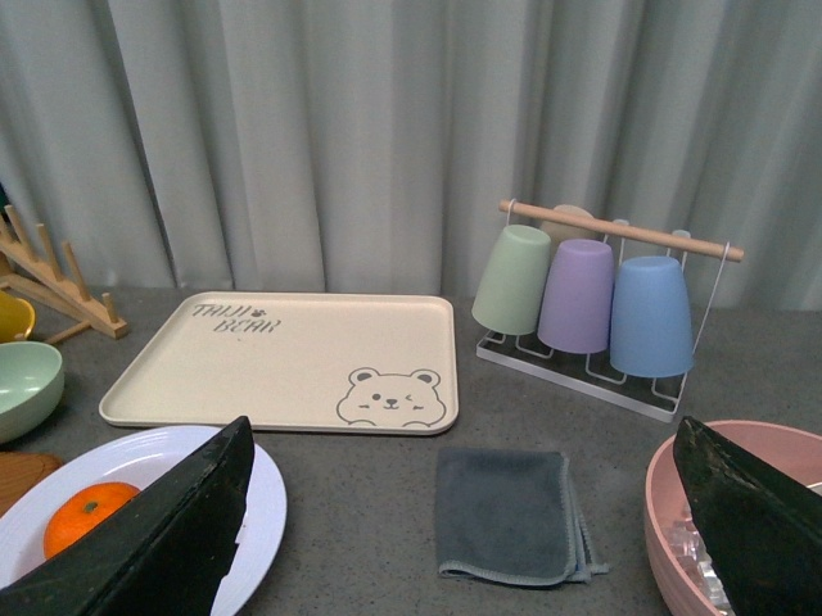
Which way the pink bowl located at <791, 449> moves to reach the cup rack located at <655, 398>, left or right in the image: left.
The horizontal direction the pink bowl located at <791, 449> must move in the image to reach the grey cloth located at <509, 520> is left.
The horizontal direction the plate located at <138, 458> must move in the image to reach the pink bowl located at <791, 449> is right.
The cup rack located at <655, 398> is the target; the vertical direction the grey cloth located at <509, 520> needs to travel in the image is up.
